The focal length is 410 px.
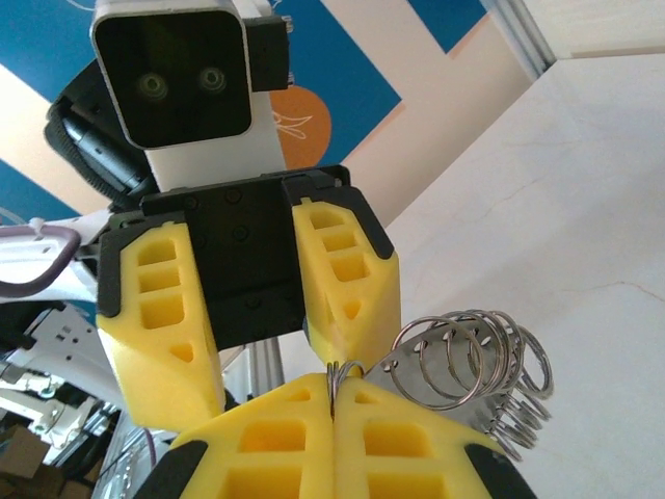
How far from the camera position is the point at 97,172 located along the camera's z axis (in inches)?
8.79

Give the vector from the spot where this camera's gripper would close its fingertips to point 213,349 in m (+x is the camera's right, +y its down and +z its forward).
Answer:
(-0.033, -0.006, 0.017)

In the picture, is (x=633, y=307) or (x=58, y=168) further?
(x=58, y=168)

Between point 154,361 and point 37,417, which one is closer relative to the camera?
point 154,361

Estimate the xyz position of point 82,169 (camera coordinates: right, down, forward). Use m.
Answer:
(-0.137, -0.044, 0.225)

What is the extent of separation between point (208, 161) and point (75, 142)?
0.100 meters

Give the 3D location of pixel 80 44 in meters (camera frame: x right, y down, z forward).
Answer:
(-0.376, -0.309, 0.608)

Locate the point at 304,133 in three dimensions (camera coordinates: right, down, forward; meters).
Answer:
(-0.045, -0.205, 0.721)

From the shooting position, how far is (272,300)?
6.60 inches

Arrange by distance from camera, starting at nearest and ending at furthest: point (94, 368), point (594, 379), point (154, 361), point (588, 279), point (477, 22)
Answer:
1. point (154, 361)
2. point (594, 379)
3. point (588, 279)
4. point (94, 368)
5. point (477, 22)

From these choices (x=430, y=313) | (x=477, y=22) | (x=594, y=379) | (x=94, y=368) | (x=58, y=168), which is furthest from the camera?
(x=477, y=22)

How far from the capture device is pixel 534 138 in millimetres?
606

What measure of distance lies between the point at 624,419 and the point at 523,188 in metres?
0.328

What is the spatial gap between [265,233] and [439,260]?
46.1 cm

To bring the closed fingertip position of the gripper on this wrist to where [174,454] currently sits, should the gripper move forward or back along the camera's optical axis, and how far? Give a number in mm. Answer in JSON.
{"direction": "back", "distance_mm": 34}

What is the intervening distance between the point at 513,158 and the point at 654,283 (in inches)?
12.12

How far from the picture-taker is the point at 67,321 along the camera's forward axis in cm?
42.9

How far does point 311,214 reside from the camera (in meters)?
0.138

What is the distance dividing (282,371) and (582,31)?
72.7 cm

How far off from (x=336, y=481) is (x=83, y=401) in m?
1.541

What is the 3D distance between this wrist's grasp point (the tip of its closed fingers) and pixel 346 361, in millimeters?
9

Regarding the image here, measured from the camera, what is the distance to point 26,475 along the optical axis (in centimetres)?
236.3

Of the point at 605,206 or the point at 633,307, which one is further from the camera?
the point at 605,206

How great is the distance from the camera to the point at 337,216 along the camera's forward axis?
0.453 feet

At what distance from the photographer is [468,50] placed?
28.68 inches

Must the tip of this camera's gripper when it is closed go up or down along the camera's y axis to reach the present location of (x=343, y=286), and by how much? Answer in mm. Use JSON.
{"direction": "up", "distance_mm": 23}

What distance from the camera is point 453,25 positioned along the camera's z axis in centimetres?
70.7
